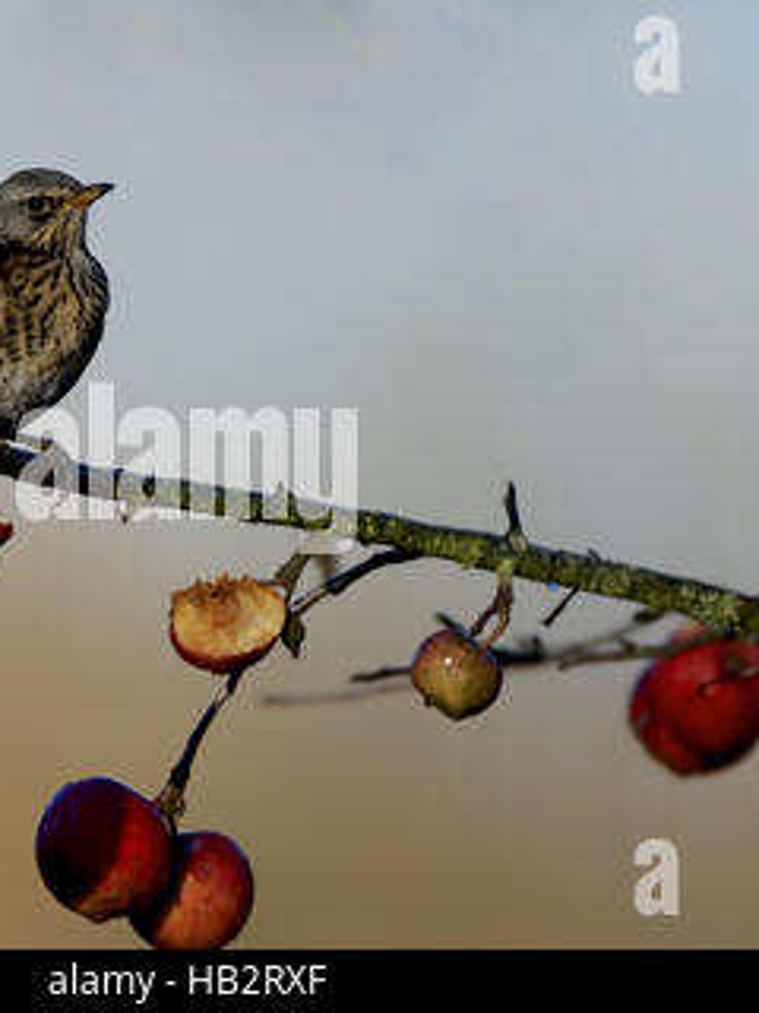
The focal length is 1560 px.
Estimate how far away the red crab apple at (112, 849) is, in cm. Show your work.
Edge pixels: (103, 776), (103, 922)
Actual size ≈ 22.2 cm
Size in the image = 922 - 776 = 146 px
Depth = focal length * actual size / size in the image = 1560 * 22.2 / 146 = 237.2 cm
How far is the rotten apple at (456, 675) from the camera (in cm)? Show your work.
Edge pixels: (415, 651), (496, 701)
Actual size ≈ 13.0 cm
Size in the image = sqrt((496 - 415)^2 + (701 - 651)^2) = 95 px
Depth = focal length * actual size / size in the image = 1560 * 13.0 / 95 = 213.5 cm
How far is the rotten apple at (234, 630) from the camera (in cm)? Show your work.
Edge pixels: (167, 624), (285, 624)
Actual size ≈ 16.6 cm
Size in the image = 285 - 167 = 118 px
Depth = focal length * actual size / size in the image = 1560 * 16.6 / 118 = 219.5 cm
